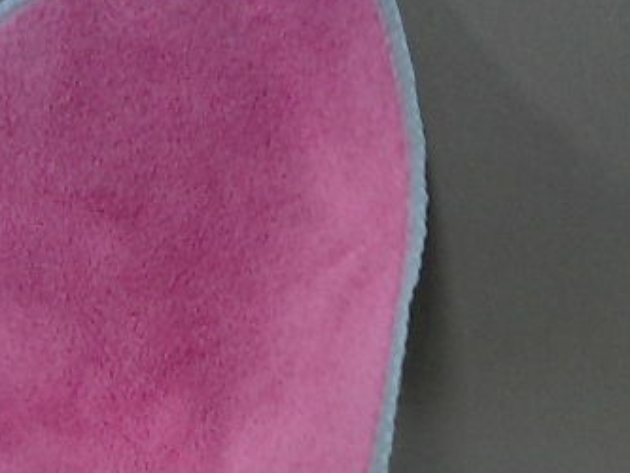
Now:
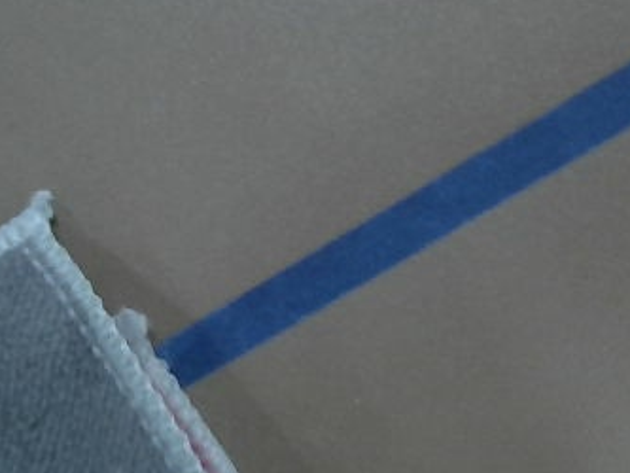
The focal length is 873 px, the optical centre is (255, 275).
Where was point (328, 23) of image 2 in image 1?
out of view
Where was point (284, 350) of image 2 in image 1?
out of view
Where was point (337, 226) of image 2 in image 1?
out of view
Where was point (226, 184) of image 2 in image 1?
out of view
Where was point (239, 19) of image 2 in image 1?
out of view
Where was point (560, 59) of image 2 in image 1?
out of view
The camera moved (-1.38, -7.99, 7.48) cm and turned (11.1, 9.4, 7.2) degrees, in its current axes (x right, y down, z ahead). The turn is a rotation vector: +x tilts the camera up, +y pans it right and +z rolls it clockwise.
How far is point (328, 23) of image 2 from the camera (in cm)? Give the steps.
Match in image 1: out of view, so can't triangulate
Depth by eye ≈ 16.6 cm
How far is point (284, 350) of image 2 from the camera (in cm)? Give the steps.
Match in image 1: out of view, so can't triangulate
Depth by eye ≈ 16.8 cm
